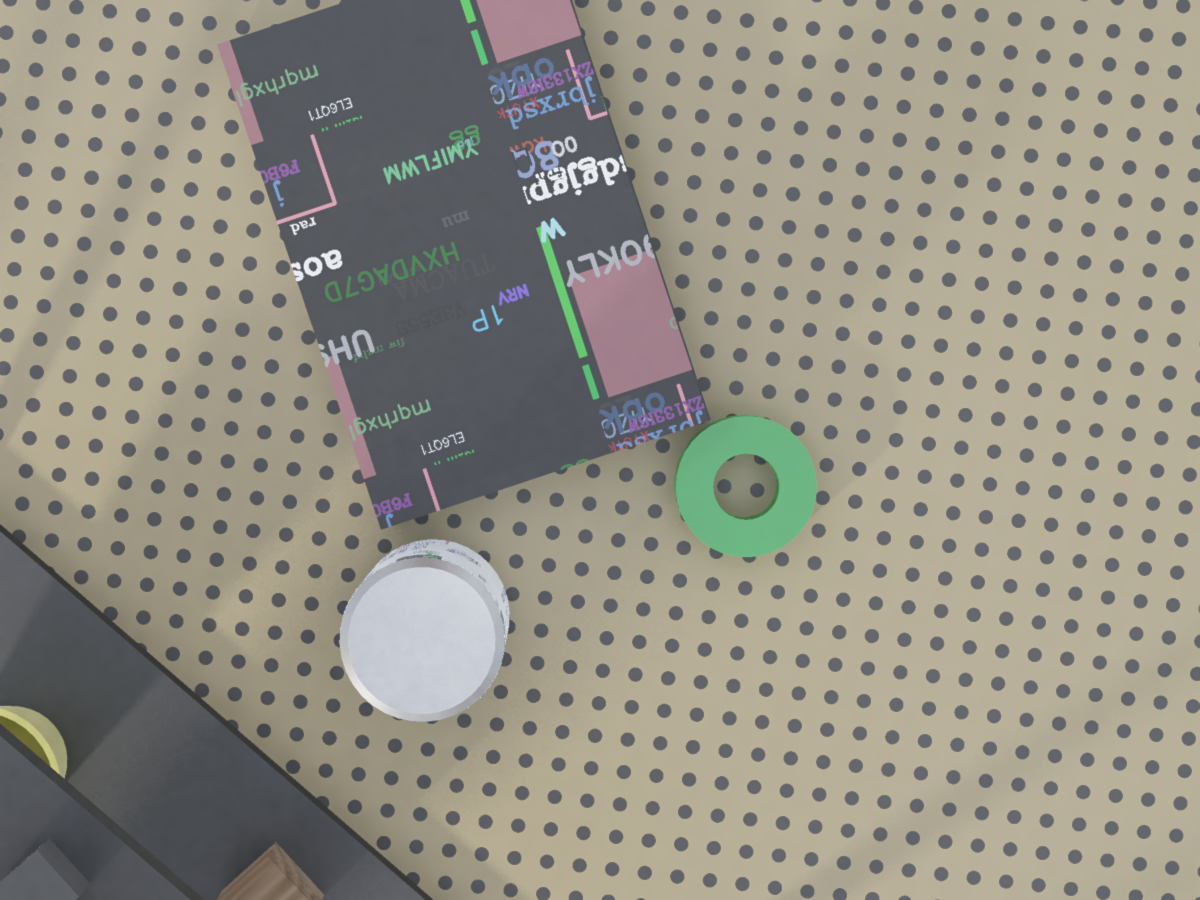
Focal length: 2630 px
The image puts the can near [425, 631] at a depth of 1.18 meters.
The range from the camera to the book near [463, 242] is 1.25 meters.
The straight-line distance between the book near [463, 242] and the can near [425, 631] is 0.19 meters.
The camera sees the spot at pixel [344, 7] at a depth of 1.24 meters.
